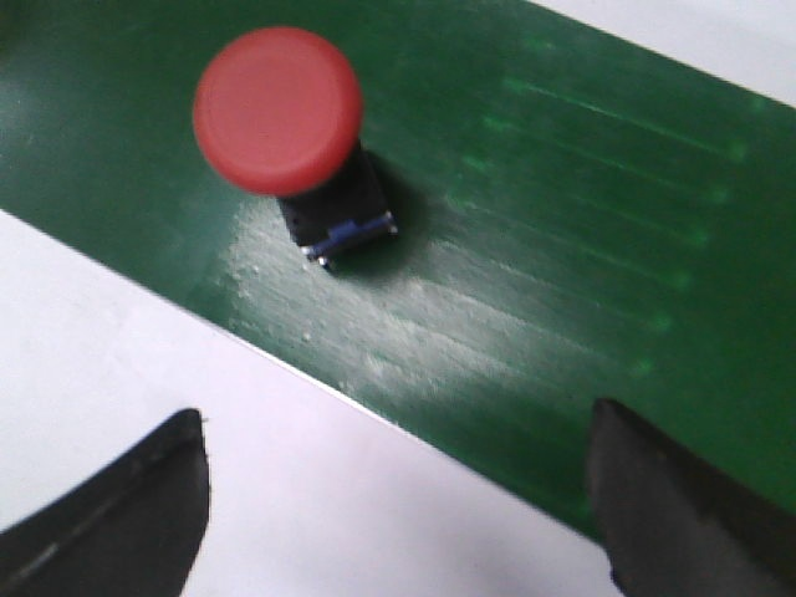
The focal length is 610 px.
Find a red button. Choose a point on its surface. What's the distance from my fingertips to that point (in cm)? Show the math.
Where the fingertips would meet: pixel (409, 452), depth ~ 11.7 cm
Red button: pixel (277, 106), depth ~ 13.4 cm
Ahead = object depth - fingertip depth = 13.4 - 11.7 = 1.7 cm
Right of the fingertips ~ -2.8 cm
Down from the fingertips ~ -7.1 cm
Straight-line distance = sqrt(ahead**2 + right**2 + down**2) = sqrt(1.7**2 + (-2.8)**2 + (-7.1)**2) = 7.8 cm
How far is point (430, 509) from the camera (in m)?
0.255
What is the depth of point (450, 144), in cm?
20.7
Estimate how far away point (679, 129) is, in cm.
20.0
